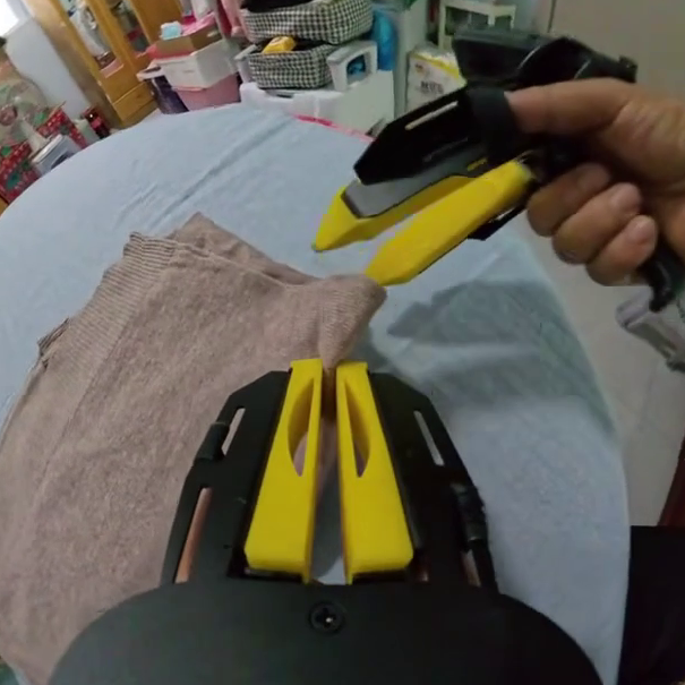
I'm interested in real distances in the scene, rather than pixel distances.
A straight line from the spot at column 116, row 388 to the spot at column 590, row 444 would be 14.3in long.
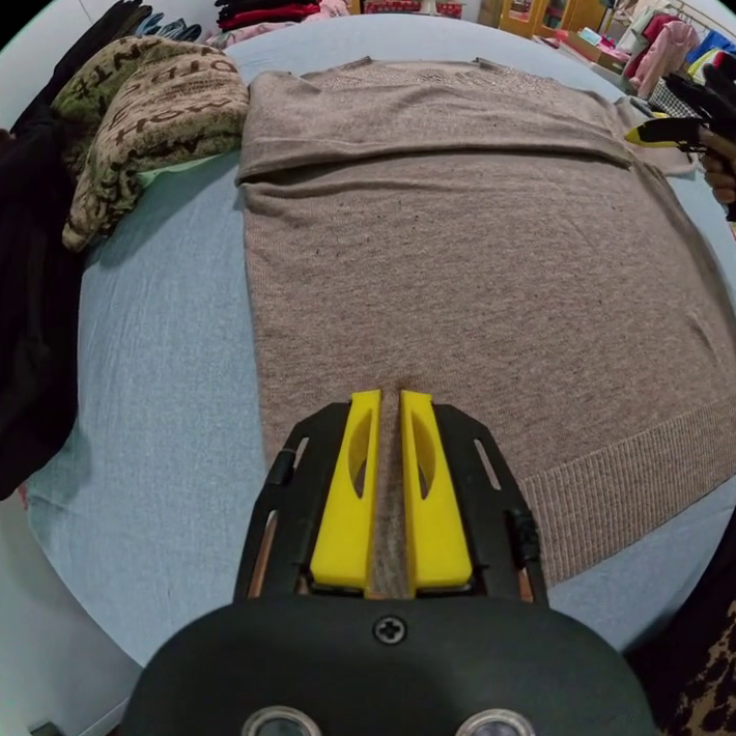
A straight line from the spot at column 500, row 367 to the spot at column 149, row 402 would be 10.6in long.
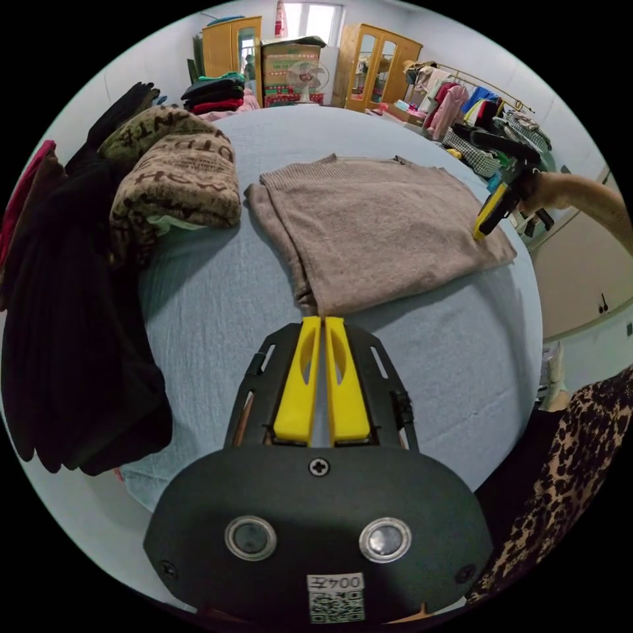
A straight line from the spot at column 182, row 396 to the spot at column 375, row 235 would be 12.8in long.
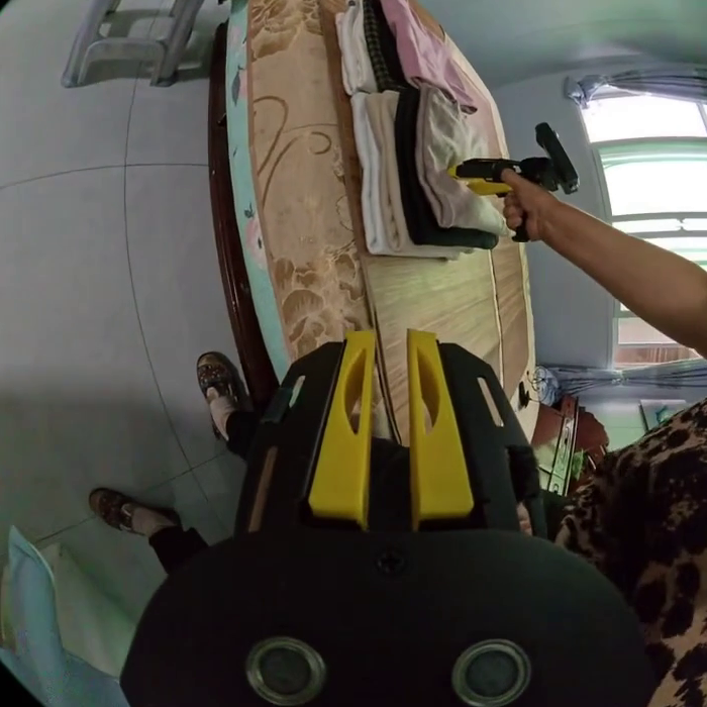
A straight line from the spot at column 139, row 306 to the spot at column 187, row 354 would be 8.5in long.
